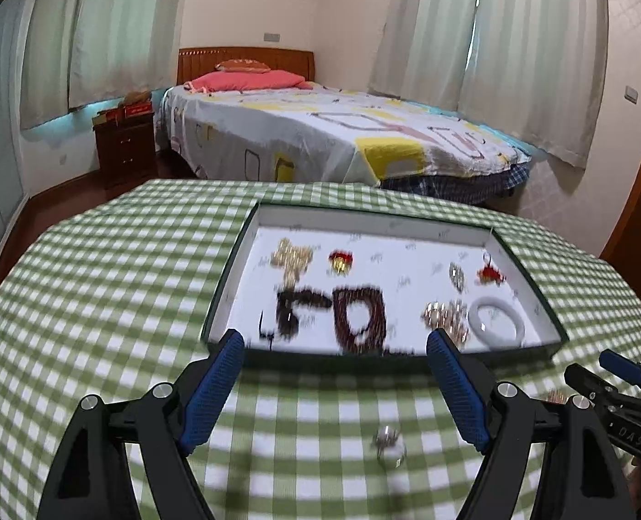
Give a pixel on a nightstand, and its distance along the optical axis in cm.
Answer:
(126, 148), 150.0 cm

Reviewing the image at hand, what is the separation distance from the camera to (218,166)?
102.8 centimetres

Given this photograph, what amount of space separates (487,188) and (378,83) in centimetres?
137.4

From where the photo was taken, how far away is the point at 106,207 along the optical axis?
40.2cm

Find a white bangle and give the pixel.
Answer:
[497,324]

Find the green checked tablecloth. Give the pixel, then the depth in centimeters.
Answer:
(107, 286), 24.2 centimeters

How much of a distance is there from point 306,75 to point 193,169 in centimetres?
182.3

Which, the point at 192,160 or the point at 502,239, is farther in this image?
the point at 192,160

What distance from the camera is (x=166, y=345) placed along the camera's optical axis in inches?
7.97

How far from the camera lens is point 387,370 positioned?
19.4 cm

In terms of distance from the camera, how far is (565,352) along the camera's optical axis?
21.5 cm

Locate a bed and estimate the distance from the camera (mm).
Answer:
(336,125), 613 mm

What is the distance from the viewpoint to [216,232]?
33.9cm

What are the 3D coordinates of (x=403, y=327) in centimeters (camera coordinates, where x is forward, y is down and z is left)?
(24.1, 6.1, -7.4)

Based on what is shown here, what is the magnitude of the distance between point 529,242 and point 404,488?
45.1cm

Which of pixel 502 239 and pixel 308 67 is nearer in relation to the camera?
pixel 502 239

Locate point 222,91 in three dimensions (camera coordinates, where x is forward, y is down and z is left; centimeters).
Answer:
(156.6, -112.5, 67.3)

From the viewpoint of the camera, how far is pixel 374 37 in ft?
5.748

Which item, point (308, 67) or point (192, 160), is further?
point (308, 67)

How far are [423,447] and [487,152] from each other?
1268 mm

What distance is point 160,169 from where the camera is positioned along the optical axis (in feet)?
5.944
